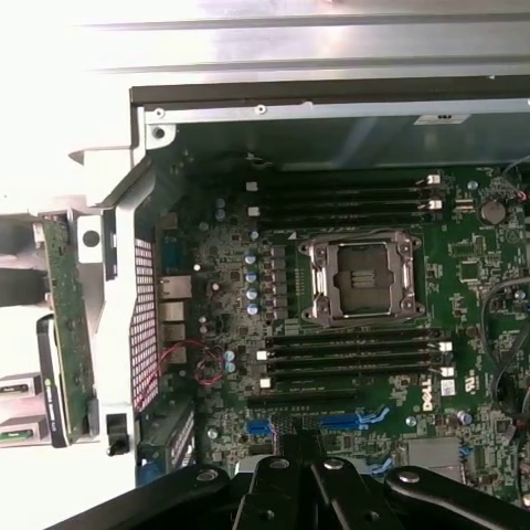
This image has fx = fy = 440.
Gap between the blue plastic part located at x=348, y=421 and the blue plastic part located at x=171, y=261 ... 16.8 cm
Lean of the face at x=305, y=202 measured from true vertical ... 88 deg
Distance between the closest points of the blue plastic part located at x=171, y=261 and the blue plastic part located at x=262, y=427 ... 13.7 cm
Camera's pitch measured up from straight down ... 3 deg
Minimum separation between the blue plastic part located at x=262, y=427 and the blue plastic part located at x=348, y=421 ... 4.1 cm
